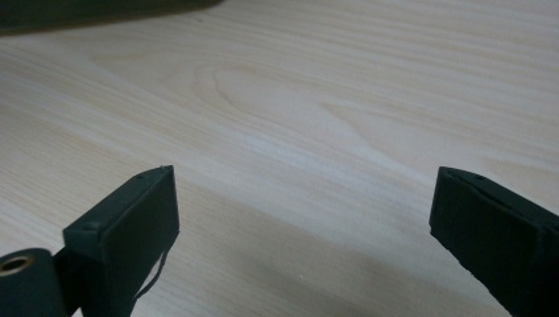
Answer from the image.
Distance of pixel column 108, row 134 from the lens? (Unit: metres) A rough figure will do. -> Approximately 0.16 metres.
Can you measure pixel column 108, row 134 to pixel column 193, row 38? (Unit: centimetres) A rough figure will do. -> About 8 centimetres apart.
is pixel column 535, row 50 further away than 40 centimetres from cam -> No.
